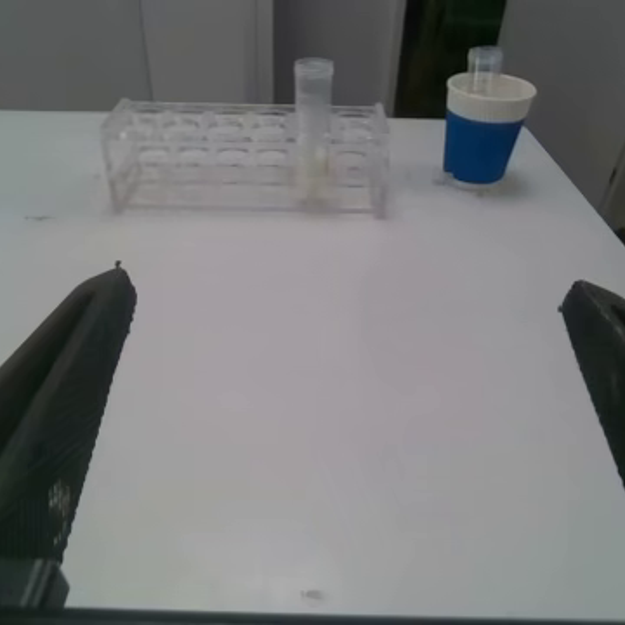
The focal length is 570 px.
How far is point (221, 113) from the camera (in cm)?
51.3
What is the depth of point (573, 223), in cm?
49.4
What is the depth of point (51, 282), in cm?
41.4
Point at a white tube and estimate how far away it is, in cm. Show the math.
Location: (313, 129)
Edges: (314, 58), (314, 200)
Apparent span = 200 - 58 = 142 px
Actual span ~ 11.5 cm
Depth = focal length * actual span / apparent span = 570 * 11.5 / 142 = 46.2 cm
